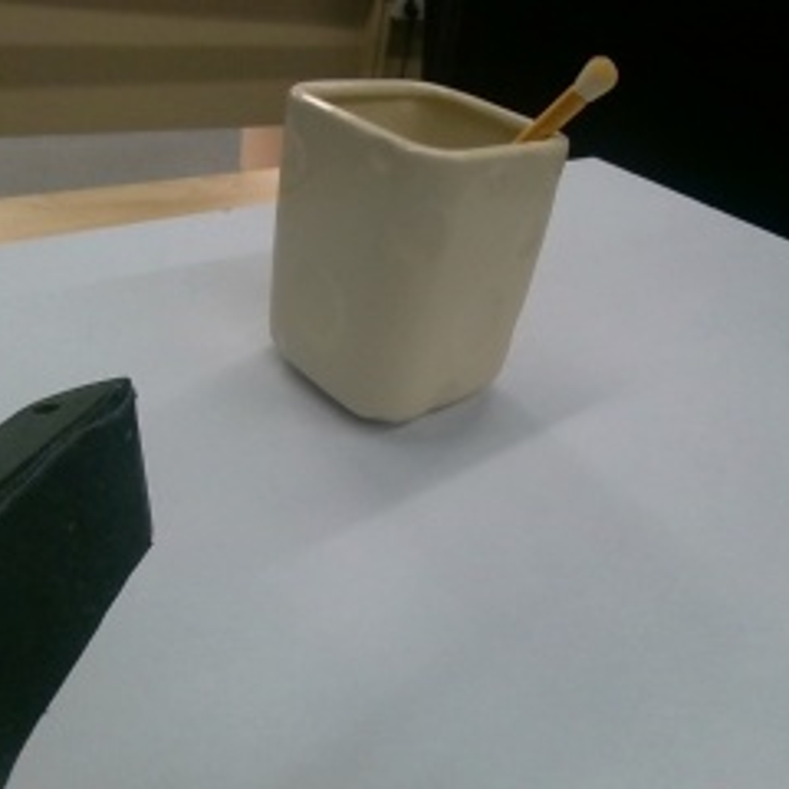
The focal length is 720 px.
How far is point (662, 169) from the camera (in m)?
1.176
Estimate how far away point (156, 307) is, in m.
0.317
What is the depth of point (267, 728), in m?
0.173
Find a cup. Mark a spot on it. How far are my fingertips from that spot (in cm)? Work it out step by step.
Where the fingertips would meet: pixel (488, 407), depth ~ 11.2 cm
Cup: pixel (409, 248), depth ~ 22.8 cm
Ahead = object depth - fingertip depth = 22.8 - 11.2 = 11.6 cm
Right of the fingertips ~ -1.5 cm
Down from the fingertips ~ -4.9 cm
Distance = sqrt(ahead**2 + right**2 + down**2) = sqrt(11.6**2 + (-1.5)**2 + (-4.9)**2) = 12.7 cm
